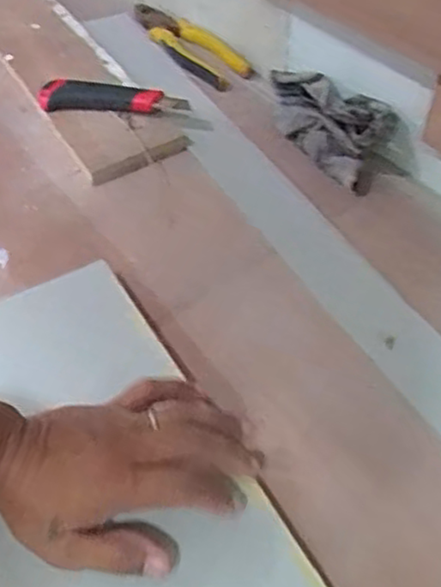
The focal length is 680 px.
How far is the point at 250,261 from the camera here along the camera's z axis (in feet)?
2.084

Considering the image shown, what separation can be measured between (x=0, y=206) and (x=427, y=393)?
0.435 meters

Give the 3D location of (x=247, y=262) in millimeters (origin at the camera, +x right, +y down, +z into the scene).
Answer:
(24, -29, 633)

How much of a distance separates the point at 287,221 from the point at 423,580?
0.328 meters

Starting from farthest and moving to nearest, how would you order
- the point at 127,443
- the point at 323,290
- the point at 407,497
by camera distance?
the point at 323,290, the point at 407,497, the point at 127,443

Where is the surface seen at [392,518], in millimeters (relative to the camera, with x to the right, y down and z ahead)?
(115, 150, 481)

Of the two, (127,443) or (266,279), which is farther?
(266,279)

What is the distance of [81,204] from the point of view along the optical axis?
2.210 ft

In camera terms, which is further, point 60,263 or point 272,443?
point 60,263

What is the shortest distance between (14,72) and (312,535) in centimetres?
62.2

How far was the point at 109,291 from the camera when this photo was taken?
0.578 metres

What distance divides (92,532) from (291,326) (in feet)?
0.792

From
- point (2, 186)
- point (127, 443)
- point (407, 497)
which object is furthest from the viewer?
point (2, 186)

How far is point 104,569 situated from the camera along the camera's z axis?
41.5cm

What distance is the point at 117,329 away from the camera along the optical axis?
56.1 cm

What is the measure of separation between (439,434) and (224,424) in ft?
0.568

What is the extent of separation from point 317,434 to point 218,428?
0.334 ft

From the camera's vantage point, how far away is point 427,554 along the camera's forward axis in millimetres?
467

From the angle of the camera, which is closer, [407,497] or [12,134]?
[407,497]

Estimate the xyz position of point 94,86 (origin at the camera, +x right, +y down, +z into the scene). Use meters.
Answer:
(-0.140, -0.231, 0.741)

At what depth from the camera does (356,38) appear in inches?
25.70

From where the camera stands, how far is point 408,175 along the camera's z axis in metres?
0.673

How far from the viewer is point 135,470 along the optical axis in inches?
16.37
